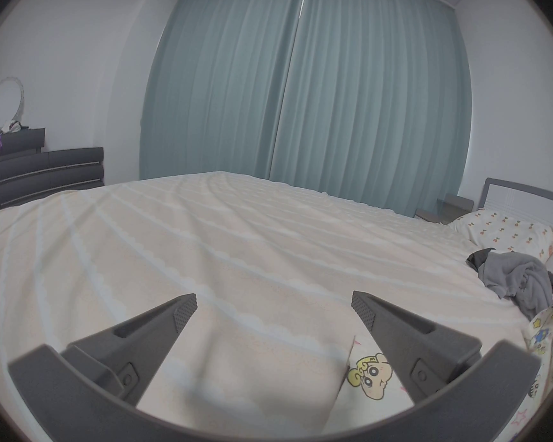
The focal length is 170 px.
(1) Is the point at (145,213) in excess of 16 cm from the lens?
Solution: yes
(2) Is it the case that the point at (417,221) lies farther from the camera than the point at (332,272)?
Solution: yes
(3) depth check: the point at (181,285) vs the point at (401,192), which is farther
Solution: the point at (401,192)
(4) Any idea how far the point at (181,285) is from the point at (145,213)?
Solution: about 24.5 cm
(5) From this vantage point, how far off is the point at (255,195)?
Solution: about 60.9 cm
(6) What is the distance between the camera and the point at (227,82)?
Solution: about 111.7 cm
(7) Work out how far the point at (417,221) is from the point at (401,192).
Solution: about 42.7 cm
